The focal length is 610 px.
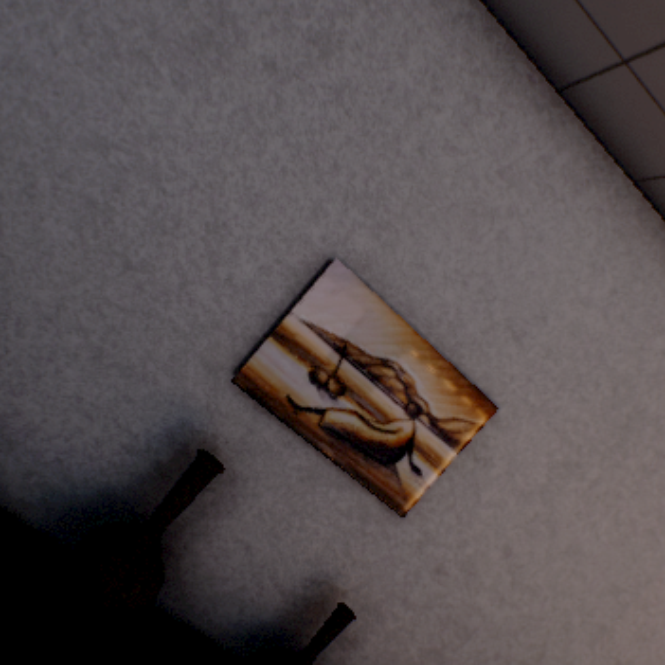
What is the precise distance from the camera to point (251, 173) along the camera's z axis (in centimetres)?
229

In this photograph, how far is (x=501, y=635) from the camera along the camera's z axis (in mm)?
2798

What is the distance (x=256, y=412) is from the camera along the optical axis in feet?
7.90

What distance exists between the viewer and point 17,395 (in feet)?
7.25

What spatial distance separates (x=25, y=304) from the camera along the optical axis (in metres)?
2.18

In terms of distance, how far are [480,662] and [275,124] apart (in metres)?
2.56

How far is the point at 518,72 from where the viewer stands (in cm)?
245

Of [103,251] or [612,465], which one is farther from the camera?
[612,465]

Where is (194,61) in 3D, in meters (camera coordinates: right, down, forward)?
(-0.49, -0.94, 2.20)

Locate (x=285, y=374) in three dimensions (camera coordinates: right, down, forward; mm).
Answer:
(-190, 174, 2389)

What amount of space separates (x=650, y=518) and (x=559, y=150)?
177 cm

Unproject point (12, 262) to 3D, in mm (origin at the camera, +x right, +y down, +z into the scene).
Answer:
(-1137, -240, 2151)

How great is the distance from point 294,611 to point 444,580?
0.69 meters

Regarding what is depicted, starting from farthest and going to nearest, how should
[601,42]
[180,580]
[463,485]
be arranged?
[463,485]
[180,580]
[601,42]

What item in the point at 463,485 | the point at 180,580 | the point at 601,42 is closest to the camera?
the point at 601,42

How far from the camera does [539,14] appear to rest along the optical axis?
2216mm

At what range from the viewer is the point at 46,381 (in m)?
2.22

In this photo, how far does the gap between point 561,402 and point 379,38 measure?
1.67 m

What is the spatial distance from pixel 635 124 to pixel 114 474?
7.76ft

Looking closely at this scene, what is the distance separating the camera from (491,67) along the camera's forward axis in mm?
2429

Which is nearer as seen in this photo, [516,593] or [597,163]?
[597,163]

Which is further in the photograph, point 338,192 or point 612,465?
point 612,465

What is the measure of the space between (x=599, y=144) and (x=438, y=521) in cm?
172
